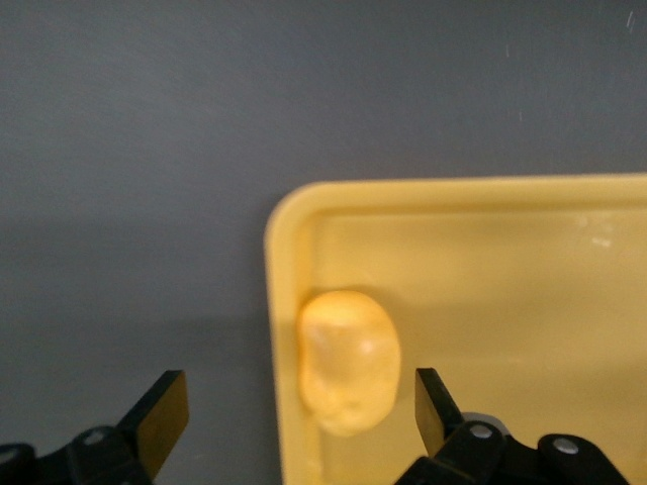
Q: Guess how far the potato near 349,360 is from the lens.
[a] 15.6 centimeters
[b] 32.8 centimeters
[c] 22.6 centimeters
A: c
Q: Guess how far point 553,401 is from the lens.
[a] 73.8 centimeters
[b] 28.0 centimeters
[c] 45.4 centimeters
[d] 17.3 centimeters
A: b
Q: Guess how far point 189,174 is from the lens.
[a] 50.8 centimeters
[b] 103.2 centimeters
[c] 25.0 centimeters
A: c
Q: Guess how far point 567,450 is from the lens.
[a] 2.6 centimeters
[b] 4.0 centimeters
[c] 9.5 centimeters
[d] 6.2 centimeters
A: c
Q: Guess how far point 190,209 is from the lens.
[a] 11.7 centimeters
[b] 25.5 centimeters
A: b
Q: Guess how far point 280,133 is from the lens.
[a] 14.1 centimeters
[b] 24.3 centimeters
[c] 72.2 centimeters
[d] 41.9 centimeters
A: b
